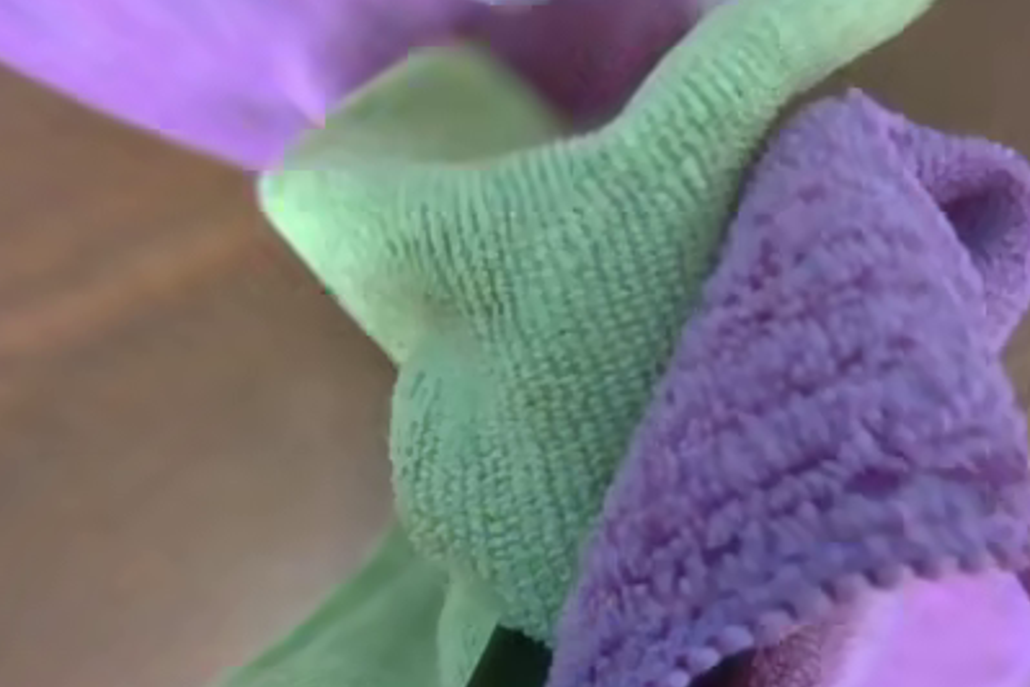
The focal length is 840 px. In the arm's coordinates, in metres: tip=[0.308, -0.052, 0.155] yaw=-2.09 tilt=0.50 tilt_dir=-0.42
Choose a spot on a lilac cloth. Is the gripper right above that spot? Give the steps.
Lilac cloth: pixel (202, 1)
Where the gripper would land: (597, 492)
Offset right in the picture ≈ -0.117 m
Offset up in the picture ≈ 0.146 m
Picture right, in the arm's axes = (cos(yaw), sin(yaw)) = (cos(-2.09), sin(-2.09)) = (-0.496, -0.868)
Picture up, in the arm's axes = (-sin(yaw), cos(yaw)) = (0.868, -0.496)
Move = offset right * picture right + offset up * picture up = -0.117 * (-0.496, -0.868) + 0.146 * (0.868, -0.496) = (0.185, 0.029) m
Target = tip + move = (0.308, -0.052) + (0.185, 0.029) = (0.493, -0.023) m
Distance to move = sqrt(0.185^2 + 0.029^2) = 0.187 m
Lined up (within 0.02 m)? 0.187 >= 0.02, so no
